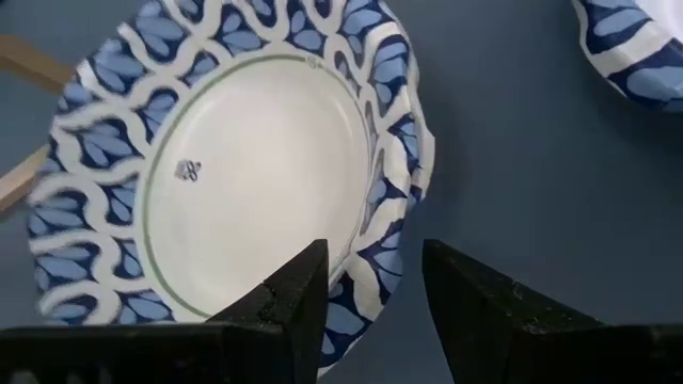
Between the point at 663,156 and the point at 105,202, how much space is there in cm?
27.1

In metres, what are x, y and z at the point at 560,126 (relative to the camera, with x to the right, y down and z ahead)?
(0.099, -0.032, 0.157)

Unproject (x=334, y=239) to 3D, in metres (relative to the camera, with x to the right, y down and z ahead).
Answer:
(-0.005, 0.021, 0.163)

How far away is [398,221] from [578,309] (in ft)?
0.278

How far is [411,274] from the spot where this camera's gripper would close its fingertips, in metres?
0.059

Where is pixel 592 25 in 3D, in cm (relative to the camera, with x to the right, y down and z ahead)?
(7.3, -5.0, 10.1)

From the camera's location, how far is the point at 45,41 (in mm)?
366

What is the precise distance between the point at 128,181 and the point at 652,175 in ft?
0.848

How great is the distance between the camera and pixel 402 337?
6.19 inches

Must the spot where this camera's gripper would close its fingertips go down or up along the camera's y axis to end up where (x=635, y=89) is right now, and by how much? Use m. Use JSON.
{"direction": "up", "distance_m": 0.049}

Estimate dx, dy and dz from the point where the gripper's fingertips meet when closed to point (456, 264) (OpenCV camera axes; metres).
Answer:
(0.017, -0.002, -0.025)

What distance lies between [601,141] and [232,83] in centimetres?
19.3

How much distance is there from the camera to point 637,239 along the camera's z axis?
134mm

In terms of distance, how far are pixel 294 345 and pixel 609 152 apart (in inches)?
6.14

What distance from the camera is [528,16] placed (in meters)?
0.179

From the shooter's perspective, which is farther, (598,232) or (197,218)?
(197,218)

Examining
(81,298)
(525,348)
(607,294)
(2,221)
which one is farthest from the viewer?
(2,221)

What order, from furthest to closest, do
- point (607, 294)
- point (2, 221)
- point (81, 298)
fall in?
point (2, 221)
point (81, 298)
point (607, 294)

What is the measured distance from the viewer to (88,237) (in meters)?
0.186

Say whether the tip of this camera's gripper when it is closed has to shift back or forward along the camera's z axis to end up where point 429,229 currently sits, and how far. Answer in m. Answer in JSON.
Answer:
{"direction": "forward", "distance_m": 0.056}

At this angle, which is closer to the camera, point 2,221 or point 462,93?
point 462,93

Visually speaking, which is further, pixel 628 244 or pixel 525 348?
pixel 628 244

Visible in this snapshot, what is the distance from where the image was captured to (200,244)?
0.644 ft

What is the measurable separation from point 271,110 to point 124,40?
3.42 inches

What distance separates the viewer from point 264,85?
0.203m

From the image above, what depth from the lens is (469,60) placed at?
0.604 ft

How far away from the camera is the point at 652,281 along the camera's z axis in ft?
0.419
